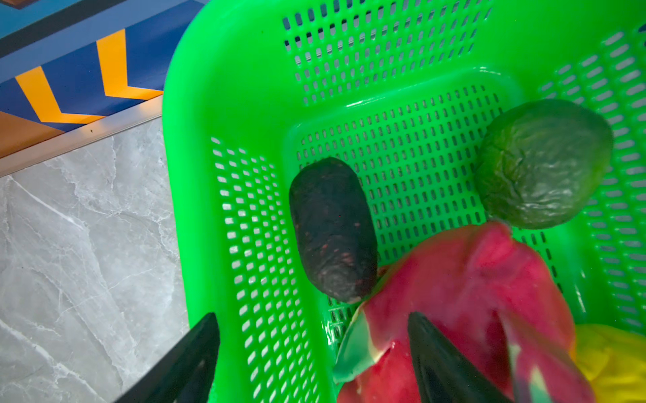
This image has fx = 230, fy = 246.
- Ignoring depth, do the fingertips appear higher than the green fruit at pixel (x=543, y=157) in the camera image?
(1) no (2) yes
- 1
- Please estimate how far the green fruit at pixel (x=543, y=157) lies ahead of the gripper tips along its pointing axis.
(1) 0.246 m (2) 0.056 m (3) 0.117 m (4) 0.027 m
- 2
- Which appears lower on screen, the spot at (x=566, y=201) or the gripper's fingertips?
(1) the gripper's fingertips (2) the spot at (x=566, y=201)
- 1
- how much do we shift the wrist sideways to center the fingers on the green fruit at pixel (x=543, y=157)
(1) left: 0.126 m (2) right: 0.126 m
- 2
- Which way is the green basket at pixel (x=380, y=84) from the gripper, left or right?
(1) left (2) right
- 2
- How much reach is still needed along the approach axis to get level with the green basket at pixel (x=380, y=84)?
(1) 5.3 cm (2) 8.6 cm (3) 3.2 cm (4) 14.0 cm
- 4
